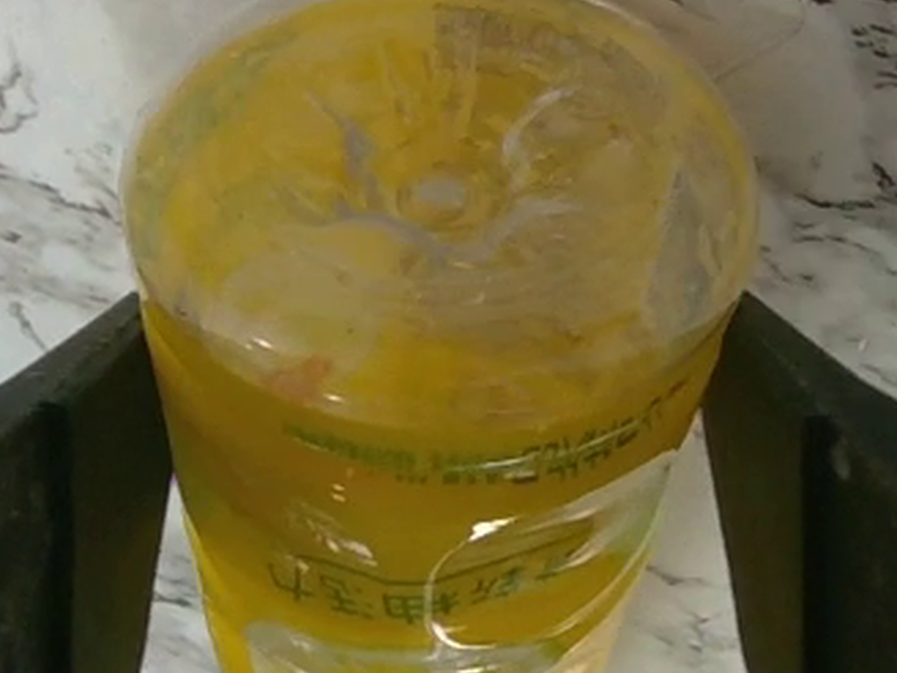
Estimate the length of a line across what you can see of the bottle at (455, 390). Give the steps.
Physical span ≈ 5.9 cm
Opposite edges: (173, 451), (724, 333)
Span in pixels = √((724 − 173)² + (451 − 333)²) = 563 px
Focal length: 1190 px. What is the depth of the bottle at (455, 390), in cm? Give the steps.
Distance = focal length × physical span ÷ span in pixels = 1190 × 5.9 ÷ 563 = 12.5 cm
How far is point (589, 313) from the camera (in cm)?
11.5
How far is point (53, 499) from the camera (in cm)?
9.8
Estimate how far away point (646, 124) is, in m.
0.13
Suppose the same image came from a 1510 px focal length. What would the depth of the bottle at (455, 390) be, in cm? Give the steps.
Distance = focal length × physical span ÷ span in pixels = 1510 × 5.9 ÷ 563 = 15.8 cm
